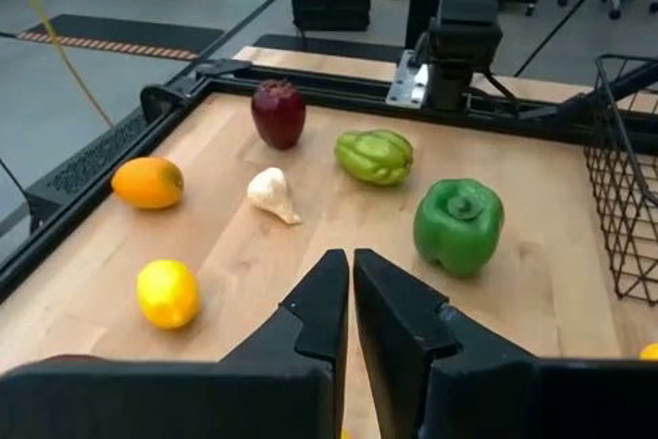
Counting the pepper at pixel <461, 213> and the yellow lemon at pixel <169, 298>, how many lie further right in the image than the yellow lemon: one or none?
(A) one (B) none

A

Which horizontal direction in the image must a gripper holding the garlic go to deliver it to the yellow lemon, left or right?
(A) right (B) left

B

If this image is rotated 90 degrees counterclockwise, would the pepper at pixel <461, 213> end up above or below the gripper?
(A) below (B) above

B

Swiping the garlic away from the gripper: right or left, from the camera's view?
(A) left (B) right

A

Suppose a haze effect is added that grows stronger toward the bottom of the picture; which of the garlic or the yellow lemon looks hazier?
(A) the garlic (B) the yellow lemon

B

